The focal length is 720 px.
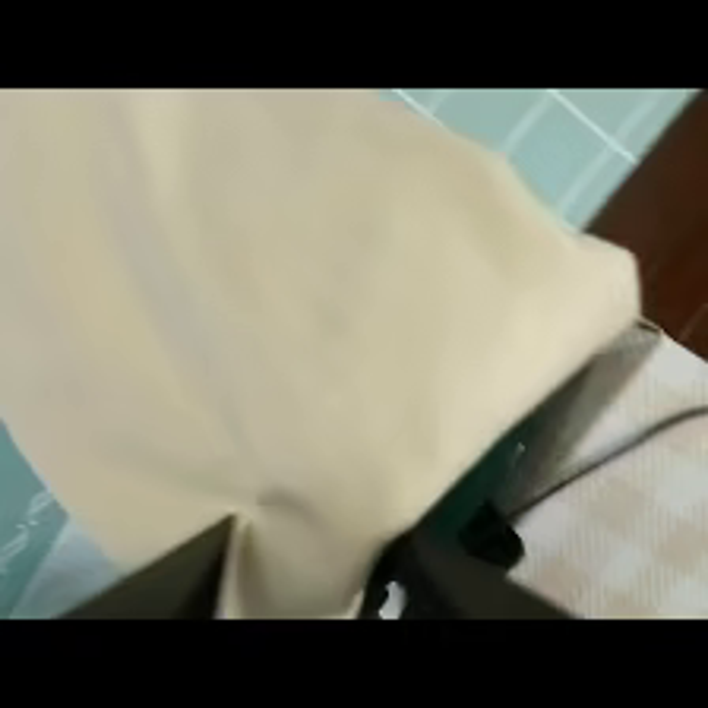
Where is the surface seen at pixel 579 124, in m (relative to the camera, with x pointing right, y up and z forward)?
(0.164, 0.162, 0.438)

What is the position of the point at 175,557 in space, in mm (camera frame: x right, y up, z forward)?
(-29, -36, 158)

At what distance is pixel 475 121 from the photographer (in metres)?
0.428

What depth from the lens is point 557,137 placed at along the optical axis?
0.437 meters

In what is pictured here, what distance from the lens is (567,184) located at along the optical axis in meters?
0.443

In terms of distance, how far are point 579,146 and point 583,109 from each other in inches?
0.85

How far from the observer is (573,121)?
437mm

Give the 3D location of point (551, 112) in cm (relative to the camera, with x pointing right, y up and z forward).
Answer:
(14.6, 16.8, 43.4)

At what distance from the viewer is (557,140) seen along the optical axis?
17.24 inches

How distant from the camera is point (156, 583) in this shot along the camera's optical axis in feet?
0.481

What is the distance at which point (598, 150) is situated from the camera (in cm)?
44.2

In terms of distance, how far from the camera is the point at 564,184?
0.443 meters

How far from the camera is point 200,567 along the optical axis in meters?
0.160
